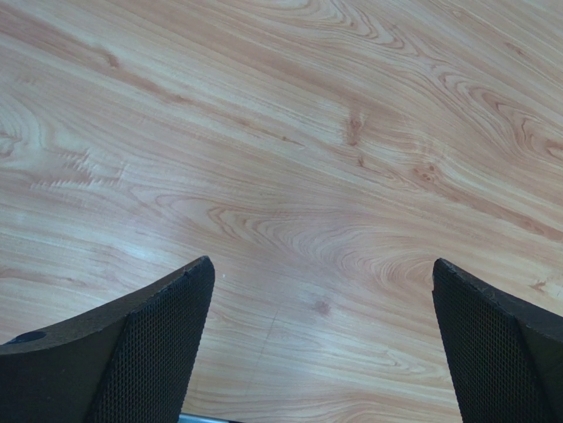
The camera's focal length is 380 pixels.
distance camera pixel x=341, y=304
14.0 in
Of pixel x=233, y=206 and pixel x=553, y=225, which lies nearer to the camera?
pixel x=233, y=206
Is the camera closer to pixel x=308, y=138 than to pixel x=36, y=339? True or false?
false
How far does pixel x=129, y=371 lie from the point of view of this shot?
3.5 in
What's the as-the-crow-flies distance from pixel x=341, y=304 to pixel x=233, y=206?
5.4 in
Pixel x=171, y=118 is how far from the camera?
12.8 in
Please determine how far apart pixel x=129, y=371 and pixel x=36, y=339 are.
0.8 in
